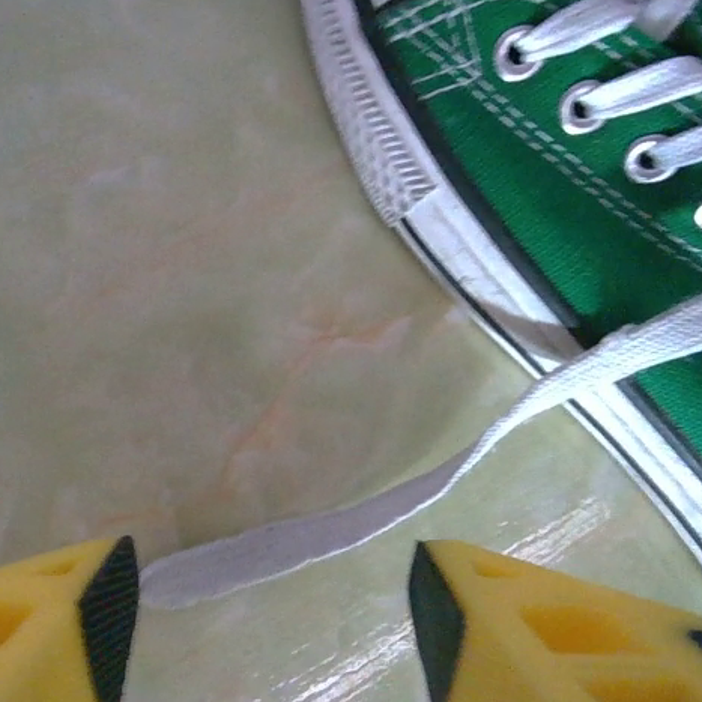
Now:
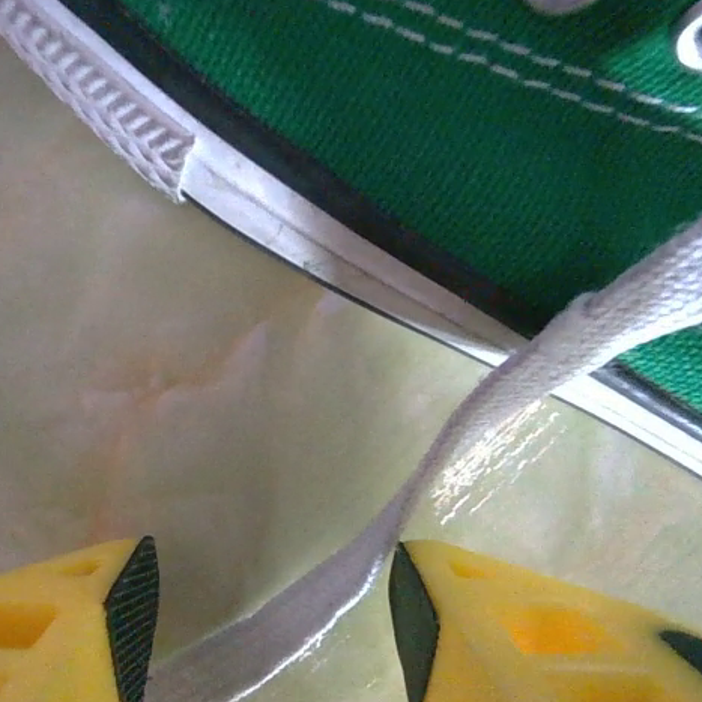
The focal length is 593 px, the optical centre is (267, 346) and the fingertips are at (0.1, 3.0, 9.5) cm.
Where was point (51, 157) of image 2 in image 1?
[320, 176]
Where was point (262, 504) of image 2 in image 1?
[377, 430]
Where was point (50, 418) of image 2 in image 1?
[263, 329]
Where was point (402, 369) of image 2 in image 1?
[486, 369]
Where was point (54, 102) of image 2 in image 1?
[338, 149]
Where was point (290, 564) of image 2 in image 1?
[385, 477]
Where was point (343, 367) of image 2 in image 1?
[451, 357]
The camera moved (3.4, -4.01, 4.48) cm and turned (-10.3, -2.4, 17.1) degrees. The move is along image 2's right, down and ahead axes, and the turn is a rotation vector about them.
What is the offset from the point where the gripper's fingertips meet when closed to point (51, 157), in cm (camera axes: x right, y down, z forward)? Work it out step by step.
Same point in image 1: (320, 176)
Lens distortion: small
With the camera's turn undone = (320, 176) rotated by (10.3, 2.4, -17.1) degrees = (277, 41)
Shift in x = 277 - 51 = 226 px
Pixels from centre = 277 - 267 = 10 px
Depth = (focal length * move right - pixels from centre * move ahead) / shift = (593 * 3.4 - 10 * 4.48) / 226 = (2016.2 - 44.8) / 226 = 1971.4 / 226 = 8.7 cm
Right of the camera = (x - centre x) * depth / focal length = (51 - 267) * 8.7 / 593 = -3.2 cm
Down from the camera = (y - centre y) * depth / focal length = (157 - 346) * 8.7 / 593 = -2.8 cm
From the fingertips = (right, down, depth) - fingertips = (-3.2, -2.8, 8.7) - (0.1, 3.0, 9.5) = (-3.3, -5.8, -0.8) cm
Between the fingers? no
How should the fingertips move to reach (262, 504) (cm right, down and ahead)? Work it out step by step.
Same point in image 1: (377, 430)
Lens distortion: small
With the camera's turn undone = (377, 430) rotated by (10.3, 2.4, -17.1) degrees = (406, 285)
Shift in y = 285 - 504 = -219 px
Pixels from centre = 285 - 346 = -61 px
Depth = (focal length * move down - pixels from centre * move ahead) / shift = (593 * (-4.01) - (-61) * 4.48) / (-219) = (-2377.93 - (-273.28)) / (-219) = -2104.65 / (-219) = 9.6 cm
Right of the camera = (x - centre x) * depth / focal length = (262 - 267) * 9.6 / 593 = -0.1 cm
Down from the camera = (y - centre y) * depth / focal length = (504 - 346) * 9.6 / 593 = 2.6 cm
From the fingertips = (right, down, depth) - fingertips = (-0.1, 2.6, 9.6) - (0.1, 3.0, 9.5) = (-0.2, -0.4, 0.1) cm
Between the fingers? yes
